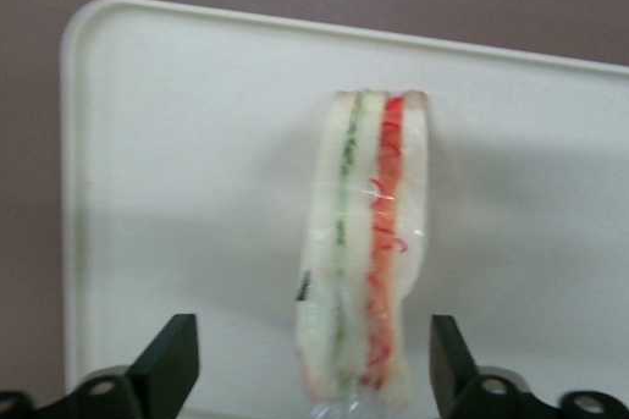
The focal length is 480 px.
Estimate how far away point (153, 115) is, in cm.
26.1
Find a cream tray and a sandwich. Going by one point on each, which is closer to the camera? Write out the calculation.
Cream tray: at (178, 145), depth: about 26.4 cm
Sandwich: at (365, 269), depth: about 19.7 cm
Depths: 19.7 < 26.4
Closer: sandwich
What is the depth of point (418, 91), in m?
0.247
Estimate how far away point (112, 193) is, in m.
0.273
